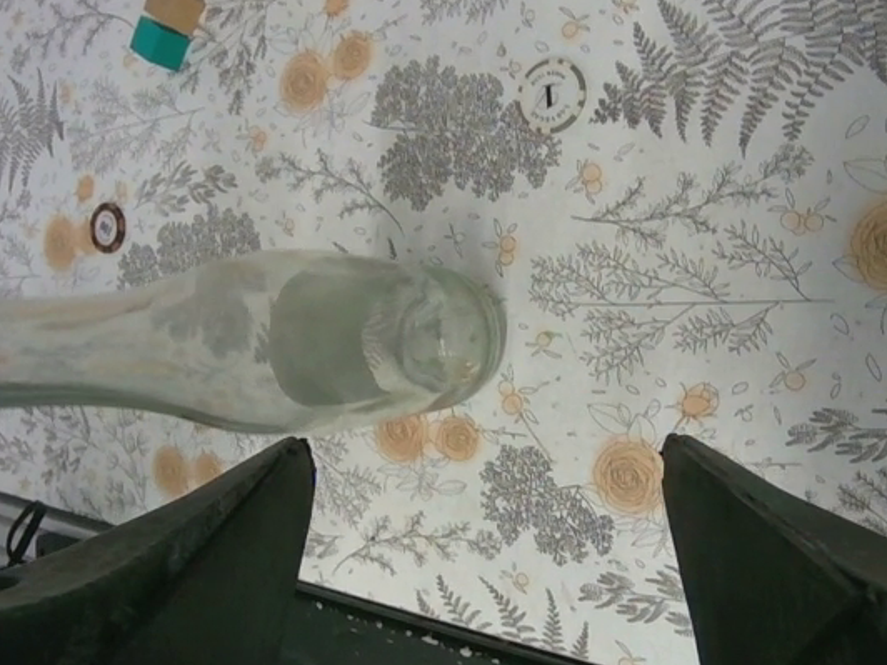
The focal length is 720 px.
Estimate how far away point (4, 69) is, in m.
0.621
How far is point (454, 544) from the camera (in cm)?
43.7
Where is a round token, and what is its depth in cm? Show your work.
Location: (554, 85)
Edge pixels: (552, 59), (552, 132)
Apparent size = 132 - 59 = 73 px
Real size ≈ 4.0 cm
Distance from the camera = focal length * real size / apparent size = 720 * 4.0 / 73 = 39.5 cm
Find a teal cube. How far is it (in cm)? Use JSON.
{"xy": [162, 45], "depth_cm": 50.3}
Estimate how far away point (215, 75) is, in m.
0.508
